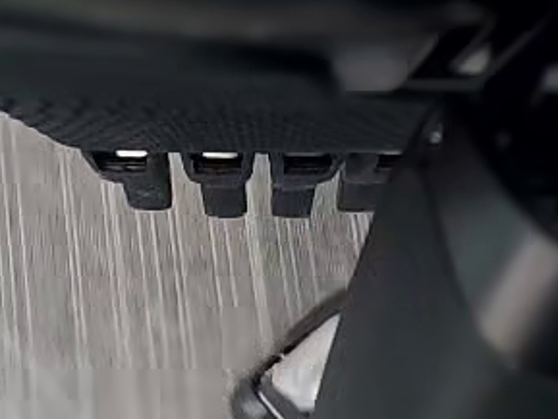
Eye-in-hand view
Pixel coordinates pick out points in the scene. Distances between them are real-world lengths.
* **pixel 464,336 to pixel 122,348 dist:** 59.9 cm
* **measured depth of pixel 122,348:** 60.1 cm
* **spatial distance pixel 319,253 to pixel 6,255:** 35.0 cm
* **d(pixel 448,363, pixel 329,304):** 56.3 cm
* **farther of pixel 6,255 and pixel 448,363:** Pixel 6,255
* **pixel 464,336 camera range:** 4.8 cm
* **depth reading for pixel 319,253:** 62.1 cm
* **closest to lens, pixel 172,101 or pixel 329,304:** Pixel 172,101
